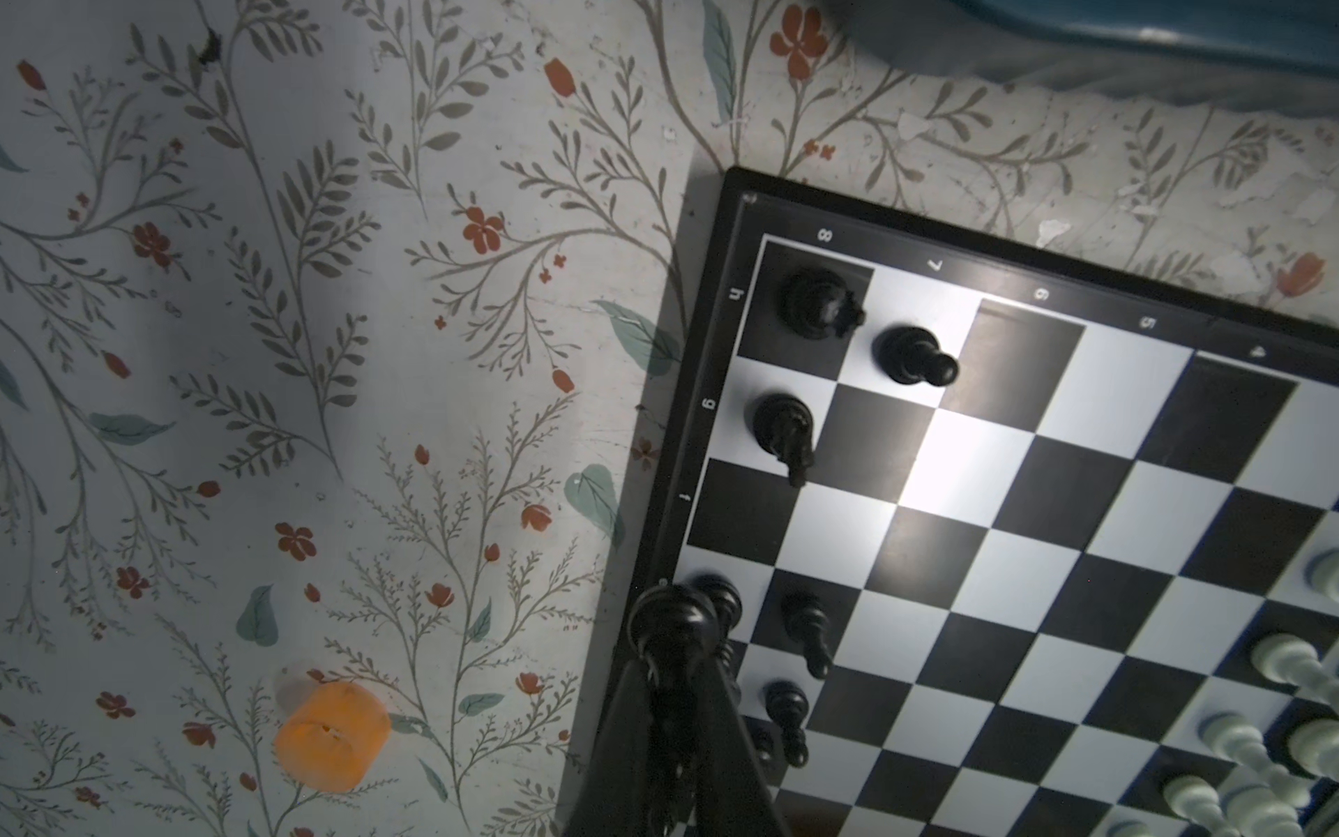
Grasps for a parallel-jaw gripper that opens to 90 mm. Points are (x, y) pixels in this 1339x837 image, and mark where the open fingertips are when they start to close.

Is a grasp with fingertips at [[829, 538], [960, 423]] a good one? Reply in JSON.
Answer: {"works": false, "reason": "misses"}

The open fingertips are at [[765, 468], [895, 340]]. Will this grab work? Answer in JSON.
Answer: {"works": false, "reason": "blocked"}

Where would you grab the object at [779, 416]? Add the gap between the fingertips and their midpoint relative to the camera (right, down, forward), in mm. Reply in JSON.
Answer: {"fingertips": [[691, 395], [872, 468]], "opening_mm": 59, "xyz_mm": [34, 4, 141]}

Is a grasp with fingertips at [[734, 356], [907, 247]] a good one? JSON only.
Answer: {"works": true}

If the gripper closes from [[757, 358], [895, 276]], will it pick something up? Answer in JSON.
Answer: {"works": true}

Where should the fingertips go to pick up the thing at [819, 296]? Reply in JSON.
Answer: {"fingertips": [[805, 193], [841, 401]]}

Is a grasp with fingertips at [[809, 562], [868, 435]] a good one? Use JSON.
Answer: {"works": false, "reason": "misses"}

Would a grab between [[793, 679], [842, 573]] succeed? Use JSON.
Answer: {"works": true}

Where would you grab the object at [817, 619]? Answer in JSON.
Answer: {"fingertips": [[784, 555], [830, 694]]}

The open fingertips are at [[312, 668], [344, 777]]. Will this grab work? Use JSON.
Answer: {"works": true}

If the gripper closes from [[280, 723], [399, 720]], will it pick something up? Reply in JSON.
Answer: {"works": true}

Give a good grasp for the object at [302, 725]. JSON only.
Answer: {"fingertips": [[280, 688], [400, 763]]}

